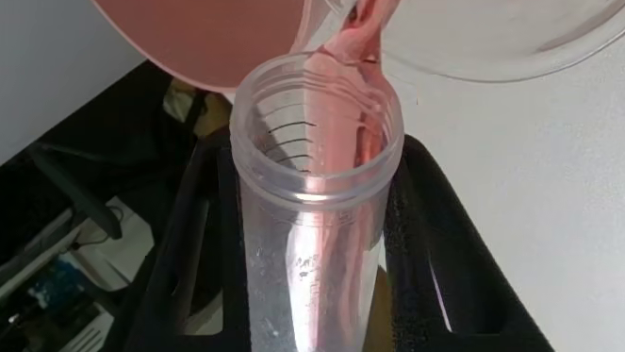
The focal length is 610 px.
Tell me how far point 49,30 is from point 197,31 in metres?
0.34

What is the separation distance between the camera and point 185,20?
269 mm

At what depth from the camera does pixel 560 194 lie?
0.28 m

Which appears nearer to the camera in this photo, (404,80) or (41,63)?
(404,80)

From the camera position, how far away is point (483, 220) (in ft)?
1.05

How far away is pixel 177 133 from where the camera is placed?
1218mm

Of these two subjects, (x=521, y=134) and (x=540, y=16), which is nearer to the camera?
(x=540, y=16)

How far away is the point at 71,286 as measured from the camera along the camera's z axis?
2.46 m

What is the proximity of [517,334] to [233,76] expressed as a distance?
0.603 ft

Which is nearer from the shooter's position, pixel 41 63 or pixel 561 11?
pixel 561 11

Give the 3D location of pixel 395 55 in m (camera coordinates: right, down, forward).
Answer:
(0.038, -0.057, 0.290)

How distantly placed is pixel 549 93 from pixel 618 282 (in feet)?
0.33

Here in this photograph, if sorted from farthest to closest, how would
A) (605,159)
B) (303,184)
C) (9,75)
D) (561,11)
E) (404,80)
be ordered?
1. (9,75)
2. (404,80)
3. (605,159)
4. (561,11)
5. (303,184)

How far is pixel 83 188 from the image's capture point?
0.98 m

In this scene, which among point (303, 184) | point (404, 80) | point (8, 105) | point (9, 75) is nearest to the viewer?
point (303, 184)

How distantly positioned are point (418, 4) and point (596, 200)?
11.2cm

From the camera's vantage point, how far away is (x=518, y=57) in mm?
248

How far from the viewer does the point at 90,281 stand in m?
2.33

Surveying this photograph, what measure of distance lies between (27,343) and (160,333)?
268.7cm

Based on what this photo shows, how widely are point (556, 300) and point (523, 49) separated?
0.14 m

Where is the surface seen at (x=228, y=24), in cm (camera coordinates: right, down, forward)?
(-3.7, -6.7, 26.4)

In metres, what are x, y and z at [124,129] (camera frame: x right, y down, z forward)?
(-0.341, -0.084, 1.077)

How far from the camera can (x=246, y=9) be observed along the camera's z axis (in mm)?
265
